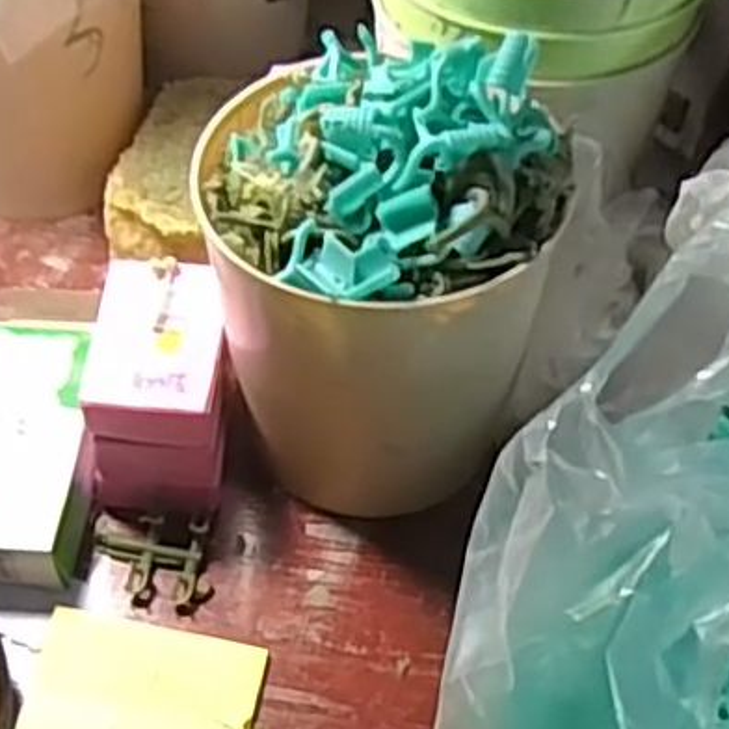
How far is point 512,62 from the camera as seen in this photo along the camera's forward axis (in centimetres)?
32.5

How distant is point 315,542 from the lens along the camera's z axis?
397 millimetres

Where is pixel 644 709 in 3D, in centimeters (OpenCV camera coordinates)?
(5.6, 7.0, 22.0)

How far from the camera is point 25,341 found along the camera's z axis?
0.422 meters

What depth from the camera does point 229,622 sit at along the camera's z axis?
0.371 metres

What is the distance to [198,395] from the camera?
1.217 feet

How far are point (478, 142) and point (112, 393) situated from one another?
5.61 inches

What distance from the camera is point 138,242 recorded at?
18.28 inches

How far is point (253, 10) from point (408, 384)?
269mm

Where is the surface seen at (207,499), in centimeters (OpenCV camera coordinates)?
(-5.7, 4.9, 39.2)

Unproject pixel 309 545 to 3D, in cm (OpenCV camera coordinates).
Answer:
(-2.0, 6.6, 39.6)

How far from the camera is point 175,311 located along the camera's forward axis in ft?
1.292

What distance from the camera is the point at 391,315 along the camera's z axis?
317 millimetres

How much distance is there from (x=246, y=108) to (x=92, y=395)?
105 millimetres

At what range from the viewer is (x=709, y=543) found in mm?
233
